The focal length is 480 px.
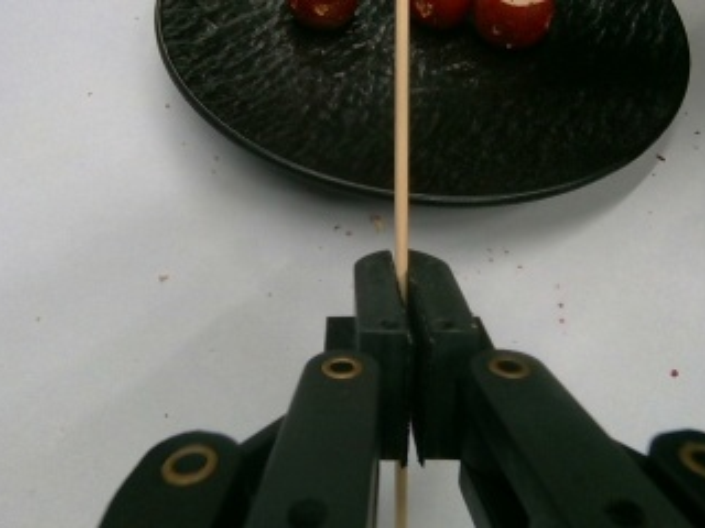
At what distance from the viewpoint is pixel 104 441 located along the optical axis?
125mm

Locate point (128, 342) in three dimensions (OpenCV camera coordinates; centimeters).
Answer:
(-6.5, 2.3, 13.9)

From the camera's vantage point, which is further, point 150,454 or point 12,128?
point 12,128

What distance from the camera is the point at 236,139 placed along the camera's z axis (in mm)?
149

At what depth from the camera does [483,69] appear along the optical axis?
19.2cm

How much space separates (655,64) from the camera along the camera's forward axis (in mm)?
181

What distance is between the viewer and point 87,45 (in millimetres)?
202

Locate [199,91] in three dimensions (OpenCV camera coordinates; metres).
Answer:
(-0.051, -0.058, 0.159)

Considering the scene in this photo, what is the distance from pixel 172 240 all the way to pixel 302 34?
0.10 meters

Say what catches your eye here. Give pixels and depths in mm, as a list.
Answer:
- thin wooden skewer (402, 144): 95 mm
- plate (499, 133): 169 mm

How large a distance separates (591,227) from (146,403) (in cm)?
15.3

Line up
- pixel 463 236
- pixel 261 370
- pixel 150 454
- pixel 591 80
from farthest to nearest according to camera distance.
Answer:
pixel 591 80, pixel 463 236, pixel 261 370, pixel 150 454

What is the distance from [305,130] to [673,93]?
0.13 meters

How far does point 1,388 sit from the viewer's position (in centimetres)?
13.1

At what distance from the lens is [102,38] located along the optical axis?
20.4 cm

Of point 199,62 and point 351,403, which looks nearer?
point 351,403

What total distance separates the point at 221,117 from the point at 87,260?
0.206ft

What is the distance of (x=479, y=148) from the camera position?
6.43 inches
